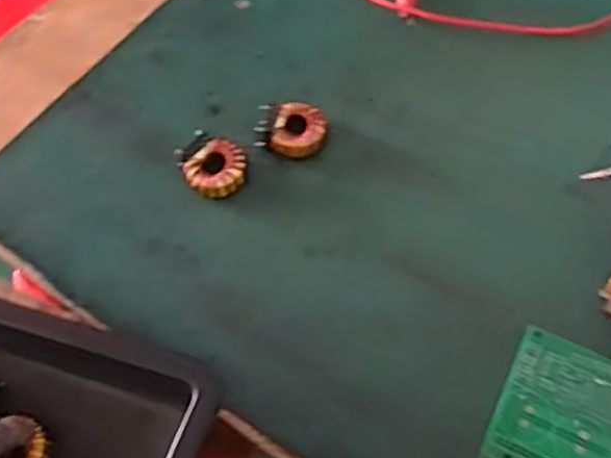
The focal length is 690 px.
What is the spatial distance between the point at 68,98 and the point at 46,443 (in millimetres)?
308

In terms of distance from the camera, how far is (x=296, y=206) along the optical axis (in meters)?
0.555

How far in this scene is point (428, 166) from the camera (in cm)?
57.7

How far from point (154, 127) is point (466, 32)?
0.988 feet

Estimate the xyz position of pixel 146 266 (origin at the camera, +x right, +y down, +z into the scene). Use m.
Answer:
(-0.121, 0.029, 0.525)

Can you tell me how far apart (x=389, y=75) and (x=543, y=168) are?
159mm

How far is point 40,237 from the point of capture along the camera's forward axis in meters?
0.537

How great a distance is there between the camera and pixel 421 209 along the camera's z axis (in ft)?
1.831

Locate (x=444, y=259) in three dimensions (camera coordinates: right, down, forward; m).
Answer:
(0.108, 0.024, 0.533)

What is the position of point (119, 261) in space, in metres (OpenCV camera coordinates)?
(-0.143, 0.025, 0.527)

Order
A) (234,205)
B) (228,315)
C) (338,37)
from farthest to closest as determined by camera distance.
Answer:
(338,37) → (234,205) → (228,315)

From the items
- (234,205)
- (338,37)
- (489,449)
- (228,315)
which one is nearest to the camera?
(489,449)

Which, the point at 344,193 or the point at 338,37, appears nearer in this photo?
the point at 344,193

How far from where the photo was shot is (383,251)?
54.0cm

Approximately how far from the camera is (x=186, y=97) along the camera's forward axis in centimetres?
61.5

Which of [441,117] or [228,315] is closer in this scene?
[228,315]

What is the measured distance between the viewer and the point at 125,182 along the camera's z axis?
558mm

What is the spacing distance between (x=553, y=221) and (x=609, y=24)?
0.762ft

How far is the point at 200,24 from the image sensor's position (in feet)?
2.192

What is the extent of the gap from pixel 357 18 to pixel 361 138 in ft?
0.442

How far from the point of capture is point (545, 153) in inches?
22.23

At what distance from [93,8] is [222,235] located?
0.992ft
